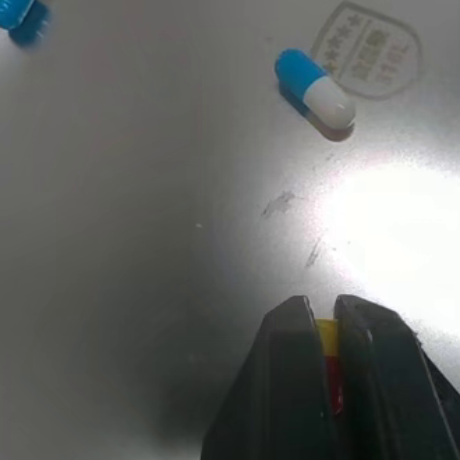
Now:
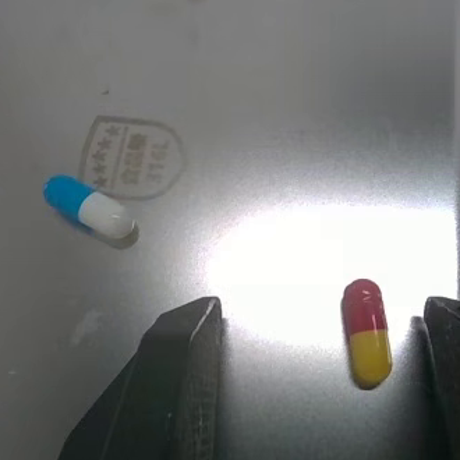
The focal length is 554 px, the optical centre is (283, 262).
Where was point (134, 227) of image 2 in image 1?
[352, 123]
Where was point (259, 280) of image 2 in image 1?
out of view
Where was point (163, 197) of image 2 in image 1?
[388, 101]
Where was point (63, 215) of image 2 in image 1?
[284, 88]
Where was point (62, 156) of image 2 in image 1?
[298, 32]
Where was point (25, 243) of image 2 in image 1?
[242, 107]
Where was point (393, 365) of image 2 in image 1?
out of view
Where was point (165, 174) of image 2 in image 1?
[395, 79]
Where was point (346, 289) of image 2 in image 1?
out of view
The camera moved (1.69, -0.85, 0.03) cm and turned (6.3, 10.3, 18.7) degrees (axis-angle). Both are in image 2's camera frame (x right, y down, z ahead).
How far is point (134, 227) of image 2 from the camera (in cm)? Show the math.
Match in image 1: (352, 123)
Lens distortion: small
With the camera's turn undone = (352, 123) rotated by (-6.3, -10.3, -18.7) degrees = (216, 187)
Disparity in x = 216 − 134 = 82 px
Pixels from centre = 216 − 283 = -67 px
Depth = (focal length × move right − pixels from centre × move ahead) ÷ disparity = (554 × 1.69 − (-67) × 0.03) ÷ 82 = (936.26 − (-2.01)) ÷ 82 = 938.27 ÷ 82 = 11.4 cm
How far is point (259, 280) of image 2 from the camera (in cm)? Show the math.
Match in image 1: out of view, so can't triangulate
Estimated depth ≈ 11.2 cm
